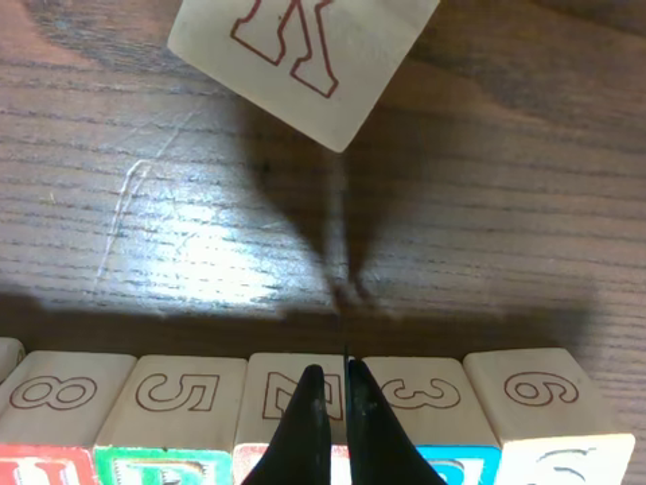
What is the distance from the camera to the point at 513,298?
0.115 m

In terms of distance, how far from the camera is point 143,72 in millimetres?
90

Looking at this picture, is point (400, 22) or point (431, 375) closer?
point (400, 22)

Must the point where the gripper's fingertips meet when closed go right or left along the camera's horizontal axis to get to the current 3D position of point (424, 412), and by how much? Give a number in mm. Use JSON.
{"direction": "right", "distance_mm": 24}

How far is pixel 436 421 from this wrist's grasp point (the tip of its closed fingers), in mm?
28

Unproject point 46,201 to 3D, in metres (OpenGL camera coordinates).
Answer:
(-0.064, 0.010, -0.101)

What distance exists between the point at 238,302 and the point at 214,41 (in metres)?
0.069

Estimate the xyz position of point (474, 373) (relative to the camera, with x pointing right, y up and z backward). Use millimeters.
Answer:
(40, -35, -116)

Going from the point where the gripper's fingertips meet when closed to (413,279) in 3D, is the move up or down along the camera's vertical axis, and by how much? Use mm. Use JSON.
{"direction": "up", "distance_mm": 25}

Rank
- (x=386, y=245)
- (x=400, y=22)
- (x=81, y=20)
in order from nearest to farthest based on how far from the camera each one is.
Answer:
(x=400, y=22) < (x=81, y=20) < (x=386, y=245)

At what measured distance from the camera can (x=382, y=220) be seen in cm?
10.5

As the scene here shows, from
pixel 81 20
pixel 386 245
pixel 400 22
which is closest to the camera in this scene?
pixel 400 22

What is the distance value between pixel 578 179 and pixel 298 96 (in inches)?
2.93

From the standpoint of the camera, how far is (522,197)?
4.07 inches

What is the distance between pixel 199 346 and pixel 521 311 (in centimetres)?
8.8

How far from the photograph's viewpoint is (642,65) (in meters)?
0.091

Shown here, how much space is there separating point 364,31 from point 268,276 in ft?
0.217

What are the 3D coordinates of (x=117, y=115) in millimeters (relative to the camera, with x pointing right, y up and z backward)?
(-44, 27, -93)

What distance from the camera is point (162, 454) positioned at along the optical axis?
9.5 cm

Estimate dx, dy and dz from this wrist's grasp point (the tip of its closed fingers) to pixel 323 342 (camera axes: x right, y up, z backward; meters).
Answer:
(0.000, 0.007, -0.025)

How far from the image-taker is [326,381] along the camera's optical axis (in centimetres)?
11.1

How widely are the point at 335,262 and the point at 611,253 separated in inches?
2.78

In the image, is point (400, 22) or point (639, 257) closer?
point (400, 22)

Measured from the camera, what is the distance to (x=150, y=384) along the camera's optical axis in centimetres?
11.0

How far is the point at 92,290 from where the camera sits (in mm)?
111

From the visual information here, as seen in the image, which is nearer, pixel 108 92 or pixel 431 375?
pixel 108 92
